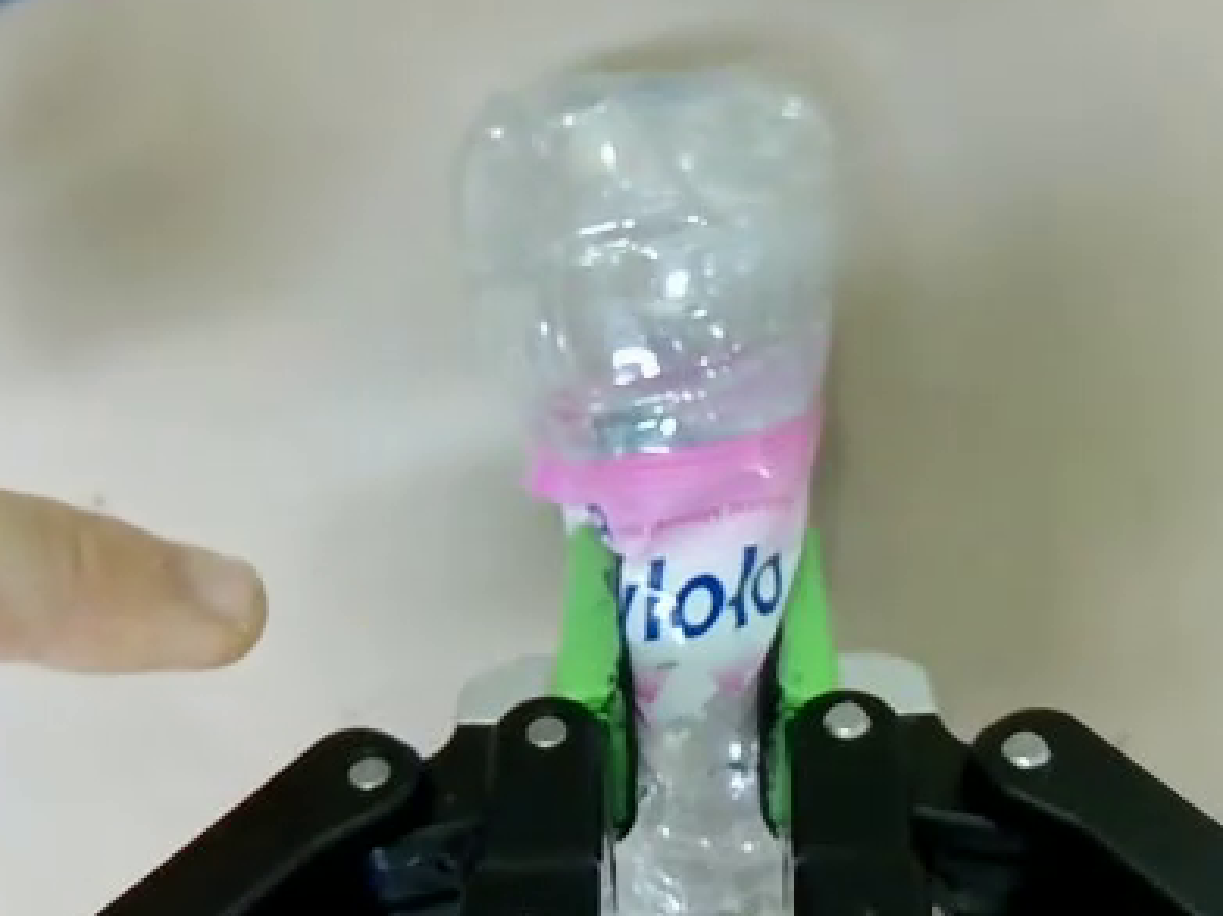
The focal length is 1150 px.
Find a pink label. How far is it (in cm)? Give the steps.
Pixel: (702, 520)
Endpoints: (675, 451), (715, 695)
Apparent size = √((715 - 675)² + (695 - 451)²) = 247 px
True size ≈ 2.8 cm
Depth = focal length · true size / apparent size = 1150 · 2.8 / 247 = 13.0 cm
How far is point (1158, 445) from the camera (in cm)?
17.1
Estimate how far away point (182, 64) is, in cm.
18.6
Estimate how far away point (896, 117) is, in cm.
17.0
